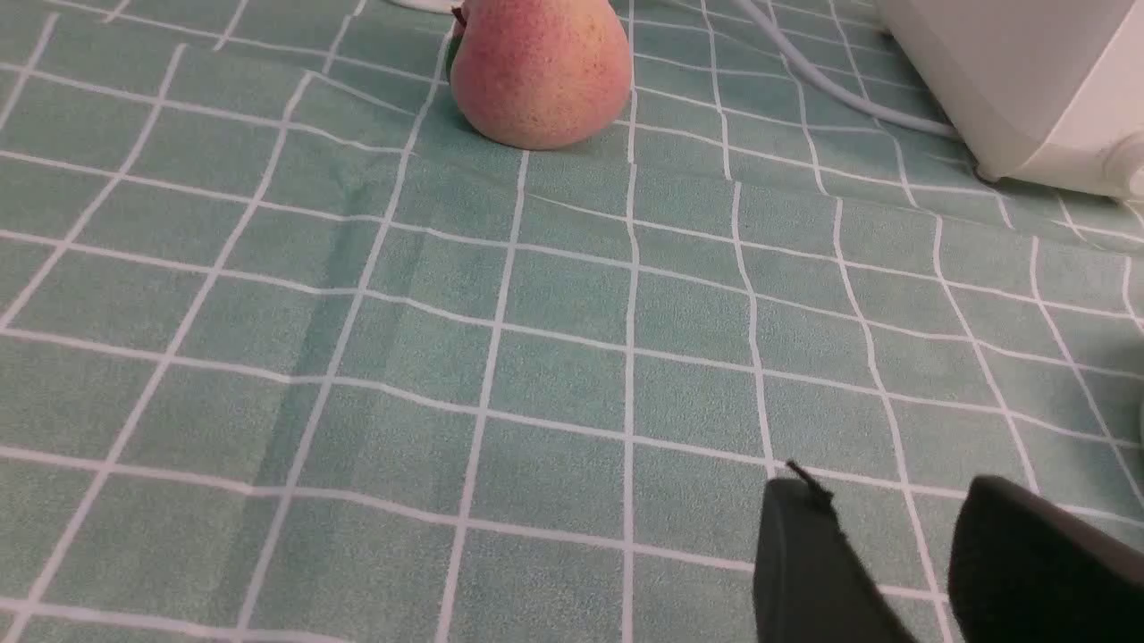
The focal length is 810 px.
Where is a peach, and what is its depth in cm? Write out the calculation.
Location: (542, 63)
Edge pixels: (450, 75), (630, 75)
Size in pixels = 630 - 450 = 180 px
Real size ≈ 7.2 cm
Distance from the camera = focal length · real size / size in pixels = 810 · 7.2 / 180 = 32.4 cm
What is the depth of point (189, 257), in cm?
25.1
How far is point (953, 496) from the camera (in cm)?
27.7
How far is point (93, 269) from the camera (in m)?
0.237
